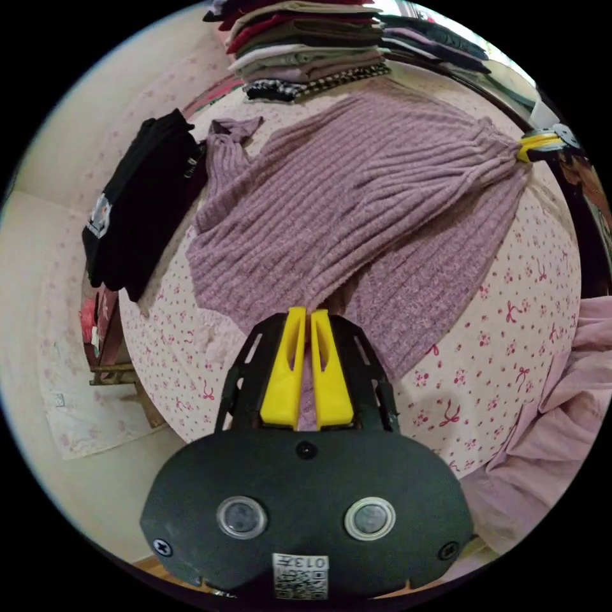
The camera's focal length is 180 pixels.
What's the camera's distance to point (218, 276)? Tell me briefly.
=> Roughly 23.3 cm from the viewpoint.
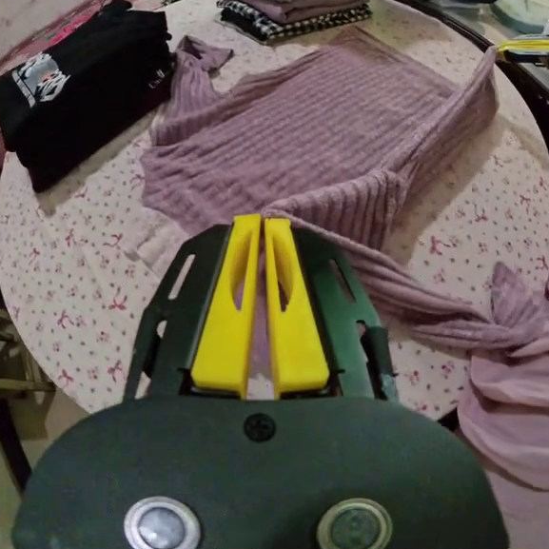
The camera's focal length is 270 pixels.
What's the camera's distance to point (486, 223)? Tell me briefly.
=> Roughly 34.3 cm from the viewpoint.
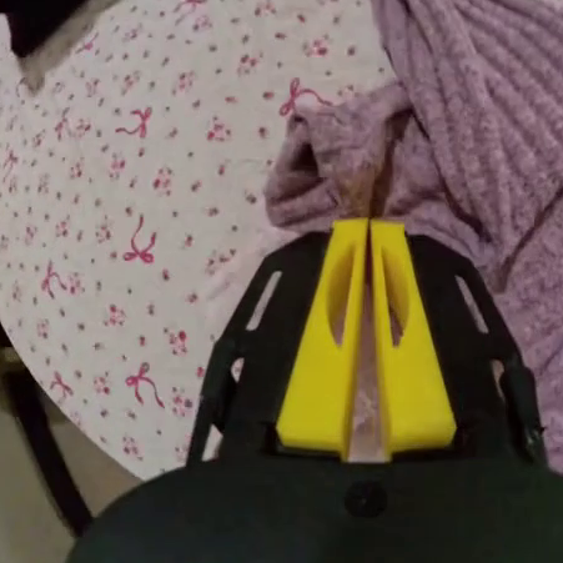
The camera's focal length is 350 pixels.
What's the camera's distance to point (477, 152)? Tell me briefly.
=> Roughly 15.6 cm from the viewpoint.
